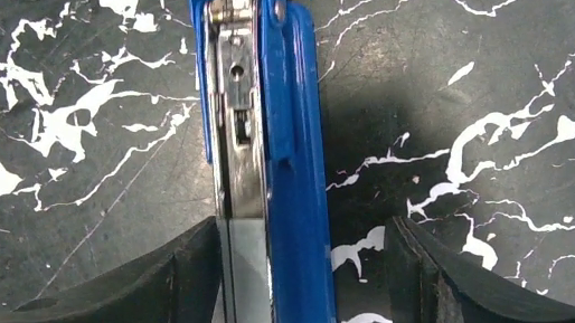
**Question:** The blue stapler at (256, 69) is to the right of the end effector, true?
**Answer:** no

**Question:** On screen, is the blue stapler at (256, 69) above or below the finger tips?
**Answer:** In the frame, the blue stapler at (256, 69) is above the finger tips.

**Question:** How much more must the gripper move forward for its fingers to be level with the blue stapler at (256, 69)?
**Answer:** The blue stapler at (256, 69) is 13 millimetres ahead.

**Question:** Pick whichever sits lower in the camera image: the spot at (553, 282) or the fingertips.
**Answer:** The spot at (553, 282) is lower in the camera image.

